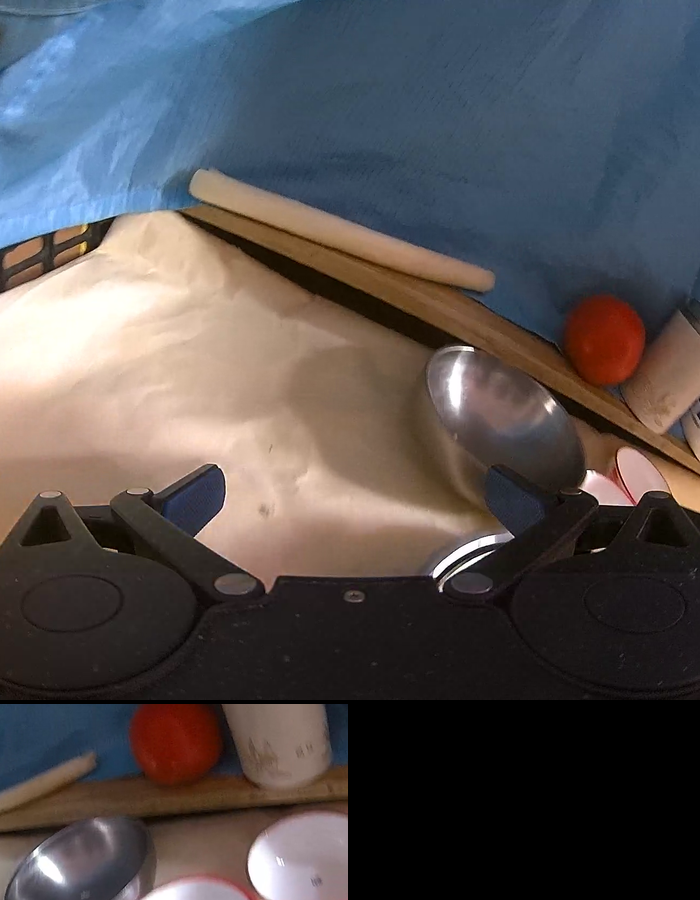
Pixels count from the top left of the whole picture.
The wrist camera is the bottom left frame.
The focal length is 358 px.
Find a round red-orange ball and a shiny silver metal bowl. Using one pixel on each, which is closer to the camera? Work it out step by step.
Round red-orange ball: at (175, 735), depth ≈ 23.5 cm
Shiny silver metal bowl: at (82, 874), depth ≈ 28.7 cm
Comparison: 23.5 < 28.7
Closer to the camera: round red-orange ball
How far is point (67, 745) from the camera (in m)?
0.346
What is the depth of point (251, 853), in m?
0.224
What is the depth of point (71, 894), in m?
0.285
